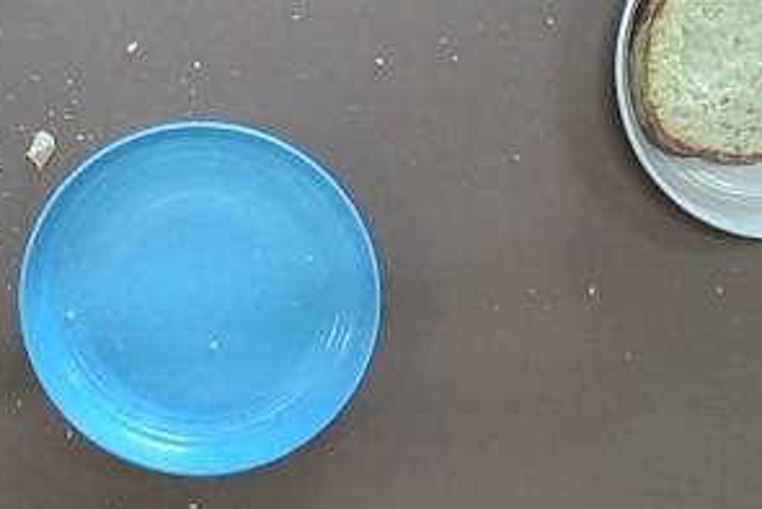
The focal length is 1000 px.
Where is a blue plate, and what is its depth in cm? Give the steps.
Position in the image: (197, 293)
Endpoints: (21, 298), (378, 298)
Size in pixels = 378 - 21 = 357 px
Actual size ≈ 19.7 cm
Depth = focal length * actual size / size in pixels = 1000 * 19.7 / 357 = 55.2 cm
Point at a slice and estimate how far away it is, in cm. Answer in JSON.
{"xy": [755, 52], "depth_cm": 54.1}
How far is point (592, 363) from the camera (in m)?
0.58
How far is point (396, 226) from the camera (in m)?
0.57
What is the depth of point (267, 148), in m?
0.54
